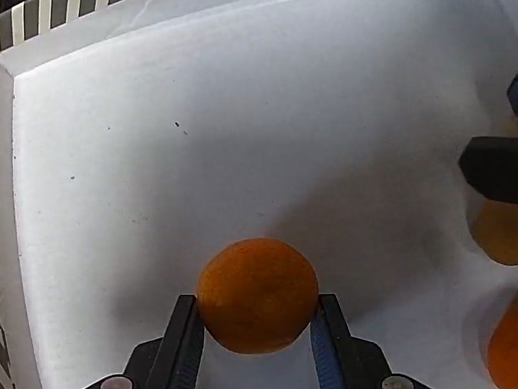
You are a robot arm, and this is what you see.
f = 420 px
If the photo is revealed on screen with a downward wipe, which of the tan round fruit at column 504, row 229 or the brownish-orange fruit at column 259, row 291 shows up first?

the tan round fruit

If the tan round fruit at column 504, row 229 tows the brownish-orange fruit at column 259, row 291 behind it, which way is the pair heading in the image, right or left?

right

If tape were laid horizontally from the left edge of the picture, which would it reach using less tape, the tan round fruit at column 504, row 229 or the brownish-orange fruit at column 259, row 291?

the brownish-orange fruit

